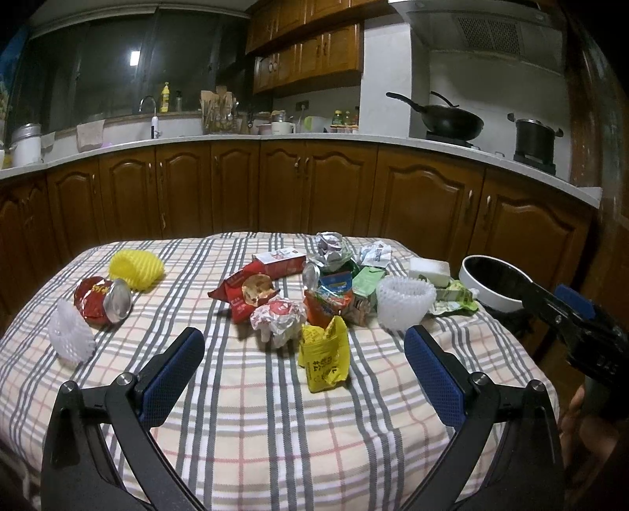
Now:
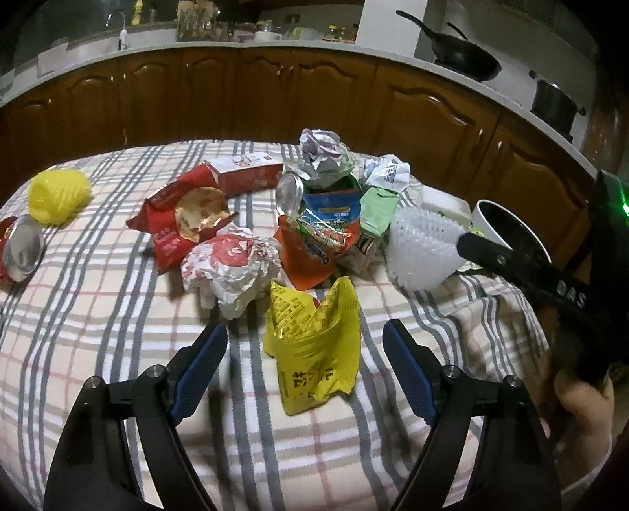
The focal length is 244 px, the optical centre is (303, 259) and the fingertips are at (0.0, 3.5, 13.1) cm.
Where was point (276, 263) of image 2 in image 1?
[304, 315]
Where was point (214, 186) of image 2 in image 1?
[264, 273]
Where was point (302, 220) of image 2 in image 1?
[319, 292]
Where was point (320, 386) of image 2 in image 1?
[329, 376]
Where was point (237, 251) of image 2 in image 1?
[283, 308]
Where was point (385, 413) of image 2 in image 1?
[372, 397]
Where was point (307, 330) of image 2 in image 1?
[318, 340]
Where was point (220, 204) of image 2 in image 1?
[268, 285]
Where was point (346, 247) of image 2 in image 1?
[346, 306]
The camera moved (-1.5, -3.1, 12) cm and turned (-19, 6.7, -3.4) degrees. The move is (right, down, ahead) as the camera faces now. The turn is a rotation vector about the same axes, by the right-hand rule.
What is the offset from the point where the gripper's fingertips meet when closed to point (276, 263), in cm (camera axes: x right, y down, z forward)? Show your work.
In image 1: (304, 315)
Lens distortion: too large to triangulate
Depth by eye ~ 15.3 cm
Right of the camera = (x - centre x) * depth / focal length = (276 - 303) * 15.3 / 244 = -1.7 cm
Down from the camera = (y - centre y) * depth / focal length = (263 - 259) * 15.3 / 244 = 0.3 cm
Offset = (right, down, depth) - fingertips = (-1.7, 0.3, 15.3) - (0.0, 3.5, 13.1) = (-1.7, -3.2, 2.2) cm
Between the fingers? no
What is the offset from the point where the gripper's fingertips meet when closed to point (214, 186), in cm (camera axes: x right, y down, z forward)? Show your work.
In image 1: (264, 273)
Lens distortion: too large to triangulate
Depth by eye ~ 17.3 cm
Right of the camera ~ -6.8 cm
Down from the camera ~ -5.6 cm
Offset = (right, down, depth) - fingertips = (-6.8, -5.6, 17.3) - (0.0, 3.5, 13.1) = (-6.8, -9.1, 4.2) cm
Between the fingers? no
